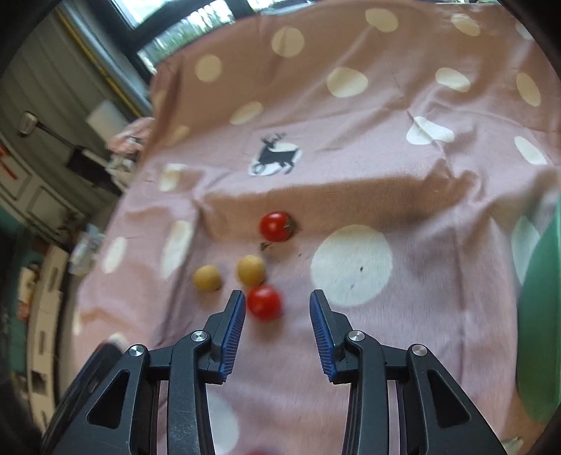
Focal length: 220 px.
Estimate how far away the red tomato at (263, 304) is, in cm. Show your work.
Actual size ≈ 2.7 cm
Opposite edges: (261, 285), (266, 320)
Apparent size = √((266 − 261)² + (320 − 285)²) = 35 px
Distance from the camera = focal length × actual size ÷ apparent size = 220 × 2.7 ÷ 35 = 17.0 cm
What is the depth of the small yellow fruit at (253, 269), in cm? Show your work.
Actual size ≈ 2.4 cm
Opposite edges: (237, 274), (265, 267)
Apparent size = √((265 − 237)² + (274 − 267)²) = 29 px
Distance from the camera = focal length × actual size ÷ apparent size = 220 × 2.4 ÷ 29 = 18.2 cm
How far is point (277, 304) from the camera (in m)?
0.158
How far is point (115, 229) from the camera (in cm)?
33.5
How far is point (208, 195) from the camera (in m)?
0.220
